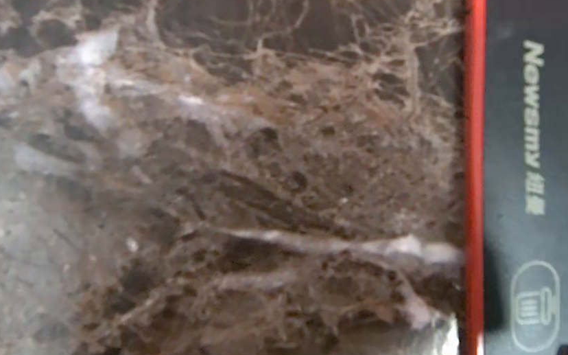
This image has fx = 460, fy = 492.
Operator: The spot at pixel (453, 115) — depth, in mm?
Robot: 100 millimeters.
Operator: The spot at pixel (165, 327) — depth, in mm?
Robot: 109 millimeters.
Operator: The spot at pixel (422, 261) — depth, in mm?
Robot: 107 millimeters.
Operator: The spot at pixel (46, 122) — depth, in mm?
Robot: 99 millimeters.
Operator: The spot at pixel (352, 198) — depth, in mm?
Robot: 103 millimeters.
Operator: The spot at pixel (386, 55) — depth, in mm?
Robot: 97 millimeters.
